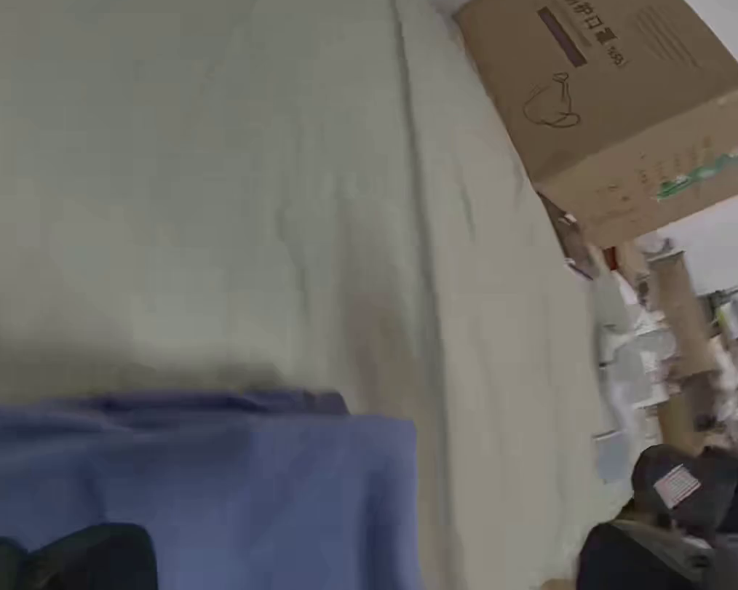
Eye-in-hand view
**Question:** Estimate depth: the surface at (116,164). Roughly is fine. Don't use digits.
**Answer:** One hundred ninety-one millimetres.

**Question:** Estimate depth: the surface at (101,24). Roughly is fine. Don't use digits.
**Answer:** Two hundred seven millimetres.

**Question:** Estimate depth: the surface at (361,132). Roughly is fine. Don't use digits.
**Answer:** Three hundred sixty-eight millimetres.

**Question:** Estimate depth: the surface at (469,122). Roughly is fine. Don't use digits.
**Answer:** Six hundred seventeen millimetres.

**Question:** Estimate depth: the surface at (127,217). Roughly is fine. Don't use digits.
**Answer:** One hundred eighty-seven millimetres.

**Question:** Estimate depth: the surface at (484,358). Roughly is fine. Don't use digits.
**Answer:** Three hundred seventy-two millimetres.

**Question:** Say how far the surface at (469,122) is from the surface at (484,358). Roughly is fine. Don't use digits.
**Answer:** Four hundred nineteen millimetres.

